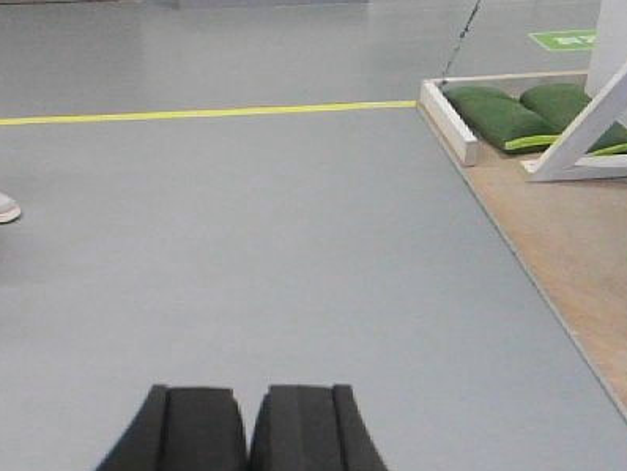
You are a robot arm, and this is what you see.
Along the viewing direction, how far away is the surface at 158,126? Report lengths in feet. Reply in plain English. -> That's 8.6 ft.
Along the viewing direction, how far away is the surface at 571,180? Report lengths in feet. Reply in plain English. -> That's 7.3 ft.
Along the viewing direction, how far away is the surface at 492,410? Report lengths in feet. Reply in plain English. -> That's 4.7 ft.
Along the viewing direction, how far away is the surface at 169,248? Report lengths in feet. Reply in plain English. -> That's 6.3 ft.
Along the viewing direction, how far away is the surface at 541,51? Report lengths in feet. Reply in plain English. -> That's 10.9 ft.
